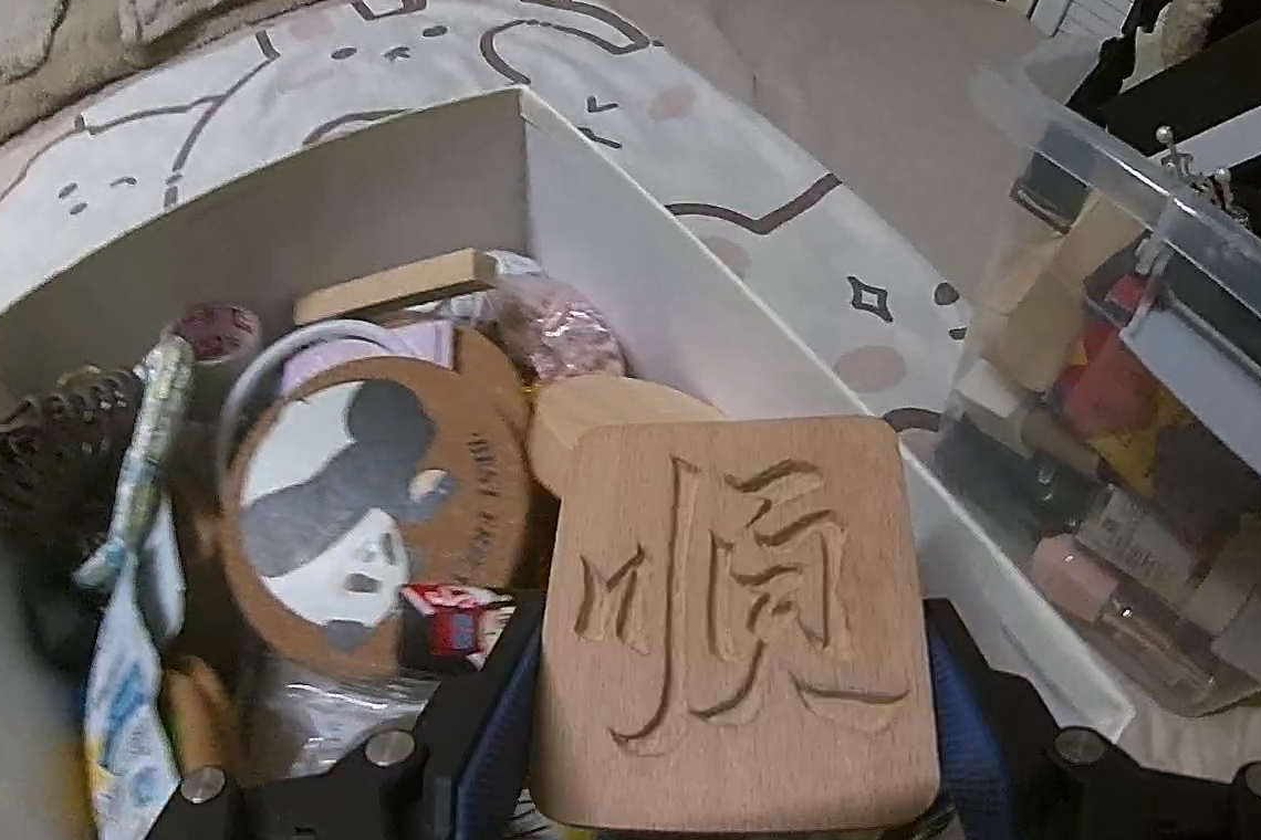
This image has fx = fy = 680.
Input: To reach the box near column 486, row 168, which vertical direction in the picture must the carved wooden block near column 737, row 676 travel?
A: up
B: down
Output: A
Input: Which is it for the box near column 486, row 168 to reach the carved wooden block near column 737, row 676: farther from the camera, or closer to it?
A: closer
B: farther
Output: A
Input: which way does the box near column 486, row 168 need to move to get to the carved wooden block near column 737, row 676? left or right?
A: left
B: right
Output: B
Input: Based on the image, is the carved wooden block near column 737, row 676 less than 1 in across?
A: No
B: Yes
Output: A
